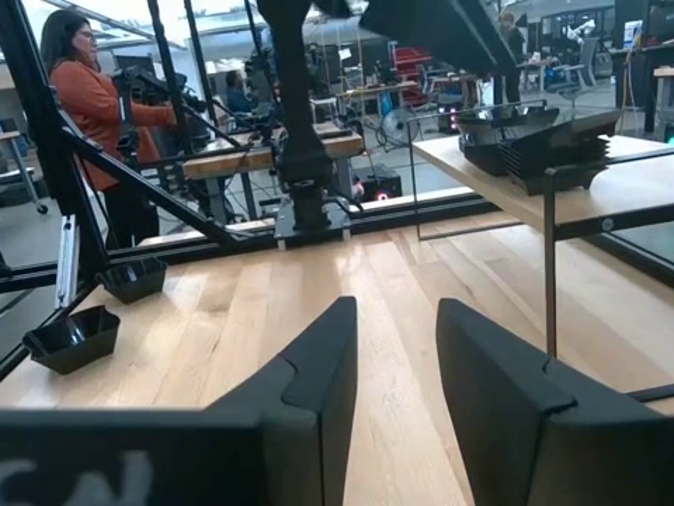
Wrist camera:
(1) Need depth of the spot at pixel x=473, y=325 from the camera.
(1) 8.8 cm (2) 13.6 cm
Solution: (1)
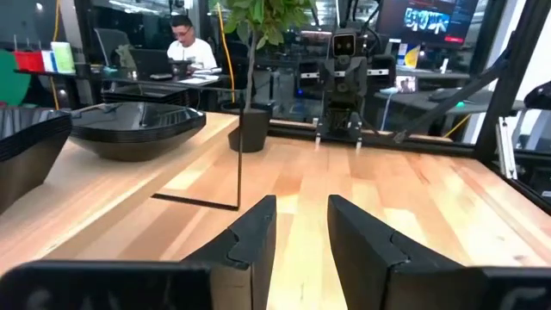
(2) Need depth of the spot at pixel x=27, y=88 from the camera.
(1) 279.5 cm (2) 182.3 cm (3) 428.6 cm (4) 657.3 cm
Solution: (1)
